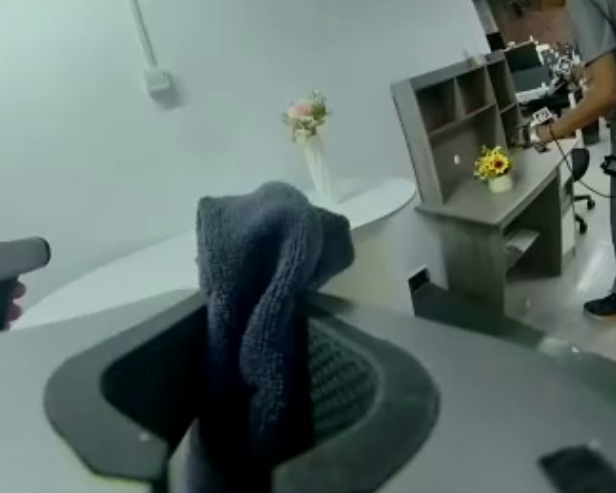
Looking at the spot at pixel (x=352, y=353) and the spot at pixel (x=246, y=94), the camera sits closer to the spot at pixel (x=352, y=353).
Looking at the spot at pixel (x=270, y=176) and the spot at pixel (x=485, y=50), the camera sits closer to the spot at pixel (x=270, y=176).
Looking at the spot at pixel (x=234, y=145) and the spot at pixel (x=170, y=256), the camera sits closer to the spot at pixel (x=170, y=256).
As far as I can tell, the spot at pixel (x=280, y=44) is 97.3 centimetres from the camera.
The distance of the spot at pixel (x=234, y=145) from the spot at pixel (x=270, y=176) is about 19.0 centimetres.
As the crow flies, the spot at pixel (x=170, y=256) to the spot at pixel (x=485, y=50) is 211.4 centimetres.
